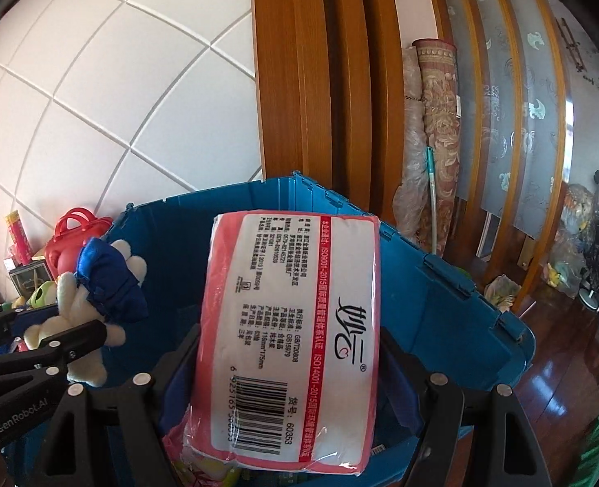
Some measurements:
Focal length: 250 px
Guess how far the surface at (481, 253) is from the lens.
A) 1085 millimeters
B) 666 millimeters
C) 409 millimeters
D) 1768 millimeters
A
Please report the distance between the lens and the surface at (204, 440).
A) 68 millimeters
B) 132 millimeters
A
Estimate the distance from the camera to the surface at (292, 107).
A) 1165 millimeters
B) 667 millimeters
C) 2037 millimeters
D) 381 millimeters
B
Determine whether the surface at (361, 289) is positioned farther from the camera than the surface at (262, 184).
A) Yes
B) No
B
